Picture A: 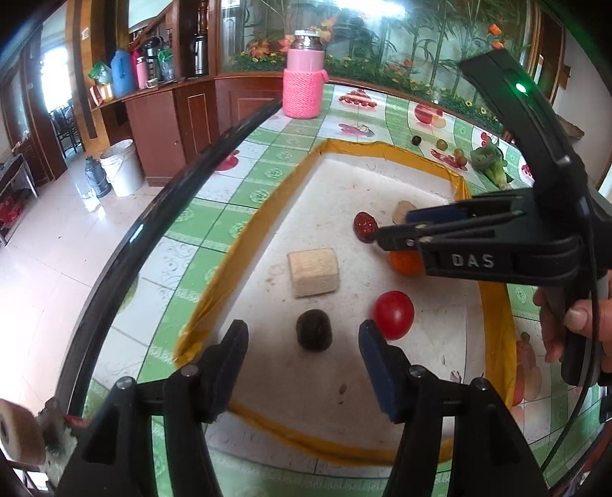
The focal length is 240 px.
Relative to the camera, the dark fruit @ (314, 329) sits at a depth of 13.2 centimetres.
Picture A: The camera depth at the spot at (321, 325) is 13.5 centimetres.
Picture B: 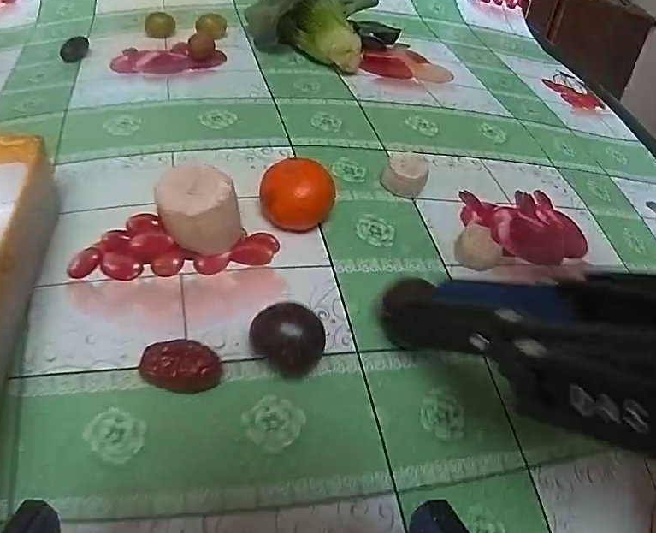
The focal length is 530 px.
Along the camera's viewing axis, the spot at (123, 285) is 21.4 centimetres out.
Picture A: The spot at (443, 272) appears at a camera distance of 9.6 centimetres.
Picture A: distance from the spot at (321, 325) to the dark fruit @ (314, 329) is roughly 0.6 centimetres
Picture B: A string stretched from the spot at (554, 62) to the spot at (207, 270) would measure 49.5 centimetres.
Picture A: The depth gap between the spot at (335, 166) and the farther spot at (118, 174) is 92.5 centimetres.
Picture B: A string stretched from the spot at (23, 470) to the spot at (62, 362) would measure 4.7 centimetres.
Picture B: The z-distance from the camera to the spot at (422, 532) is 10.4 centimetres.
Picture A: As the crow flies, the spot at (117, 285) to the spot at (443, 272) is 22.3 centimetres.
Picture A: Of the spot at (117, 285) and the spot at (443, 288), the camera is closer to the spot at (117, 285).
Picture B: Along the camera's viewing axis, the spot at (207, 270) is 22.7 centimetres out.
